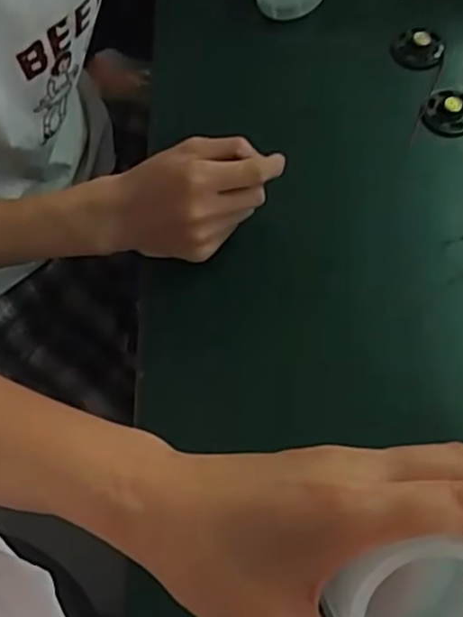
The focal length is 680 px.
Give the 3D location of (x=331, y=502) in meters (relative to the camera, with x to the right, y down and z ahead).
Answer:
(0.033, 0.063, 0.220)

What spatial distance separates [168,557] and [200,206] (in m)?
0.306

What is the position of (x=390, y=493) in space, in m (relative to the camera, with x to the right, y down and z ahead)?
(0.052, 0.061, 0.222)

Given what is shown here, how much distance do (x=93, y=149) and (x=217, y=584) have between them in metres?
0.611

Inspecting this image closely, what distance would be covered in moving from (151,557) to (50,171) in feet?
1.761

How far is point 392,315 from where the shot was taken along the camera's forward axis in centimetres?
55.9

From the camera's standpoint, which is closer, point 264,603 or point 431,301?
point 264,603

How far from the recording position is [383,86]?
641 millimetres

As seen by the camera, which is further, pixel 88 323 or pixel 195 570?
pixel 88 323

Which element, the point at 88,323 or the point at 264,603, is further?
the point at 88,323

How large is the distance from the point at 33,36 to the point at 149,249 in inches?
6.86

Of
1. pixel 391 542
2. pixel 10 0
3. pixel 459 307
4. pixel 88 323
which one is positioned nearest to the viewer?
pixel 391 542

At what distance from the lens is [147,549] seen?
23.6 cm

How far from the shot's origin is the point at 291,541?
22.0 cm

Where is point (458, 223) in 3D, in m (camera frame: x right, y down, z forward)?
(0.183, -0.068, 0.566)

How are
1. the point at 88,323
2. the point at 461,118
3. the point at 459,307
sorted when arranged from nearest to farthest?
the point at 459,307 < the point at 461,118 < the point at 88,323

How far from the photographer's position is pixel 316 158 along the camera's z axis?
0.606 meters

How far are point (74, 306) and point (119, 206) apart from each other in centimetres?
24.3

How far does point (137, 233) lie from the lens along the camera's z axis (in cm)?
52.4

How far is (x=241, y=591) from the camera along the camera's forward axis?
0.727 feet

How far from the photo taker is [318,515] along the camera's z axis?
219 millimetres

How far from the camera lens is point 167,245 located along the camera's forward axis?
1.741 feet
